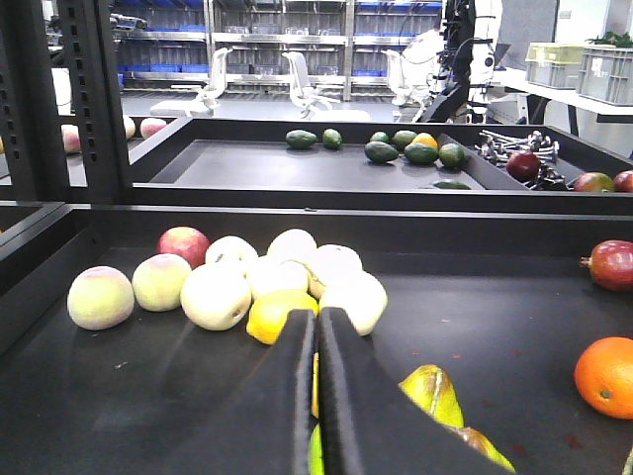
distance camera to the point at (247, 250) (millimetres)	699
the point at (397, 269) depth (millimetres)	782
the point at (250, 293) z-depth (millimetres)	622
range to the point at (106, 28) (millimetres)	788
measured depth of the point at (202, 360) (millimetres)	560
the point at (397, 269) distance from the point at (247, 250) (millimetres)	245
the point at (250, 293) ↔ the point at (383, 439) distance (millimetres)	567
